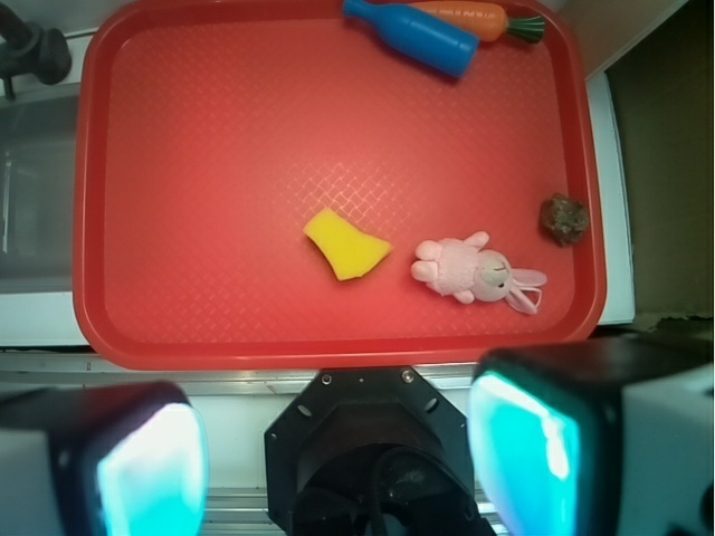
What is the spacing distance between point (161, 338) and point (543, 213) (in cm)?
31.9

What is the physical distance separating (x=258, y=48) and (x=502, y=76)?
205 mm

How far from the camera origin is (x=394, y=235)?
0.29 m

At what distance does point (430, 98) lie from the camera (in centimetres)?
29.7

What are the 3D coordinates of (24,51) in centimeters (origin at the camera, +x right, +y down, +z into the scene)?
(-26.0, -18.2, 26.6)

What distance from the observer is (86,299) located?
0.28 meters

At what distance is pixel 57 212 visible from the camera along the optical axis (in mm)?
300

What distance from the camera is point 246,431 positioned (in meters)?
0.28

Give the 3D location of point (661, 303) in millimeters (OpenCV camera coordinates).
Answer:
(259, 24, 275)

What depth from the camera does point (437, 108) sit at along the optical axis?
0.30 meters

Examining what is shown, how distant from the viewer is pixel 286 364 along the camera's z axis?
271 mm

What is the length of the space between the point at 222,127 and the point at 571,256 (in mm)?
302

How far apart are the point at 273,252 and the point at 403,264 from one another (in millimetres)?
103

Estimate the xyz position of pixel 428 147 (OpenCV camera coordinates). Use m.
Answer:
(0.071, -0.101, 0.294)

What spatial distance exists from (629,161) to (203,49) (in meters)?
0.37

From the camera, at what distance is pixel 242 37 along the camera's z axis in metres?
0.30

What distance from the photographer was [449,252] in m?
0.28

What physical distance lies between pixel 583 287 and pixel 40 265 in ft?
1.48
